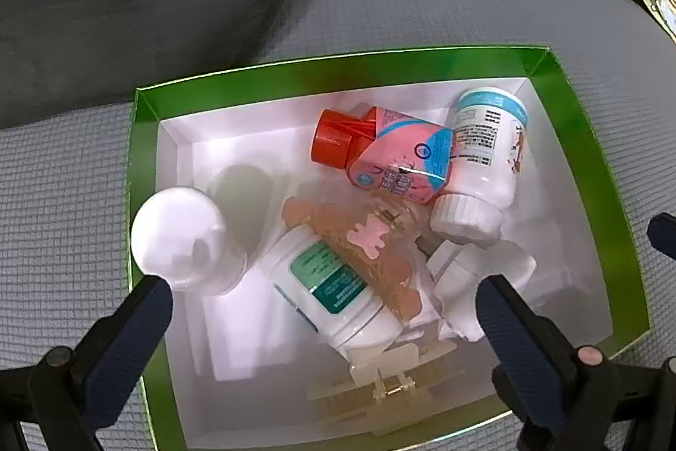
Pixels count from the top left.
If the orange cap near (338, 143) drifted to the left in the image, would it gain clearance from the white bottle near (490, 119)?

Yes.

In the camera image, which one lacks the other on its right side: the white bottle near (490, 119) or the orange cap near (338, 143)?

The white bottle.

